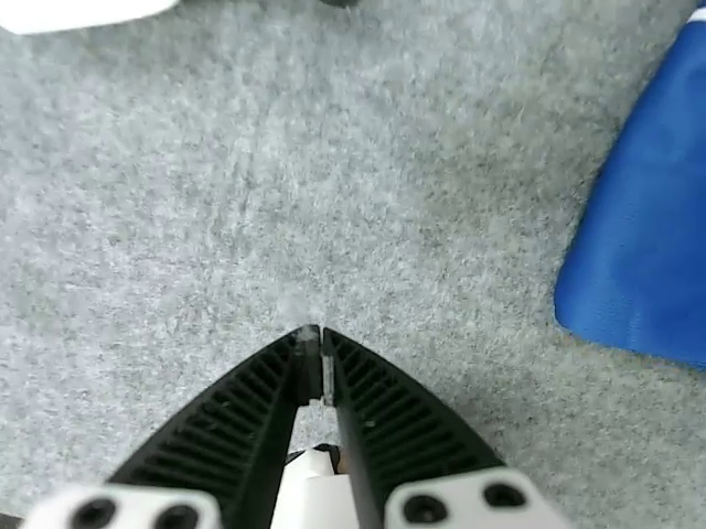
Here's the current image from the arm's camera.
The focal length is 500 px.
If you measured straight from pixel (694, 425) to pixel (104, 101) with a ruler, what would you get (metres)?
My estimate is 0.264 m.
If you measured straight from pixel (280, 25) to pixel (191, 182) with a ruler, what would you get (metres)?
My estimate is 0.061 m.
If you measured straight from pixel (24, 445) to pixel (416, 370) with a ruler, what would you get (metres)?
My estimate is 0.184 m.
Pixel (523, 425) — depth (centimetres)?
About 21.3 cm from the camera.
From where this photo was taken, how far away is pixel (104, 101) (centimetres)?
Estimated at 17.0 cm.
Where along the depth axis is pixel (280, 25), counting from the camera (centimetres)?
That's 16.0 cm.
